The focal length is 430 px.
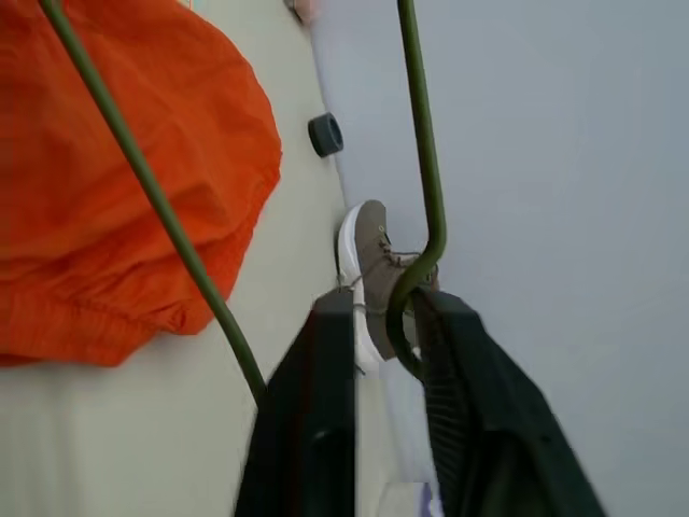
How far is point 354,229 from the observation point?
617 mm

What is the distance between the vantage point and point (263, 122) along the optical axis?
395mm

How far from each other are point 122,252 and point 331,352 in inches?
7.16

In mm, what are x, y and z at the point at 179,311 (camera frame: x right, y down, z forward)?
(-92, 31, 246)

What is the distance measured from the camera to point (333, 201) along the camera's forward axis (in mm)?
654

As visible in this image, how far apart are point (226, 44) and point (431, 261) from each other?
1.060 ft

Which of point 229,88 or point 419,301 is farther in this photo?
point 229,88

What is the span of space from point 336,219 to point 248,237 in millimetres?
294

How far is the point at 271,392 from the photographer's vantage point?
0.068 m

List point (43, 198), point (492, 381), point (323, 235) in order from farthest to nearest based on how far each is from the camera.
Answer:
point (323, 235), point (43, 198), point (492, 381)

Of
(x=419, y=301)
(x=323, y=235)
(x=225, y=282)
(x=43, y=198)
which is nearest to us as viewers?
(x=419, y=301)

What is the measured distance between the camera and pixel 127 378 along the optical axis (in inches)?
9.26

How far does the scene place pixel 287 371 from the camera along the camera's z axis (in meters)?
0.072

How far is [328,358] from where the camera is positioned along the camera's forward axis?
7.0 centimetres

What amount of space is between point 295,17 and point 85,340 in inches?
26.60

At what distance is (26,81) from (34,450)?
0.551ft

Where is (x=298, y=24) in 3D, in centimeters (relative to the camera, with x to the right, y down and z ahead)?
(-6.8, -39.8, 71.6)

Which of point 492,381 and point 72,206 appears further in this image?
point 72,206

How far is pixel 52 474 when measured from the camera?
19.0 centimetres

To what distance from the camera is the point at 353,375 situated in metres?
0.067

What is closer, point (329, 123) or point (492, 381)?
point (492, 381)

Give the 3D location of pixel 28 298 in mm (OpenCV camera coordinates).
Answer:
(-132, 17, 178)
